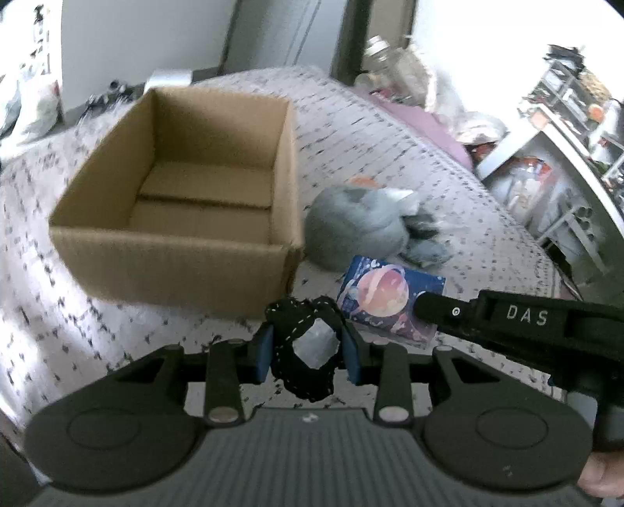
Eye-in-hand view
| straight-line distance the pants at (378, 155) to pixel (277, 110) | no pants in view |
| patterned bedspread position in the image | (78, 319) |
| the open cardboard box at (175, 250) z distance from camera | 13.6cm |
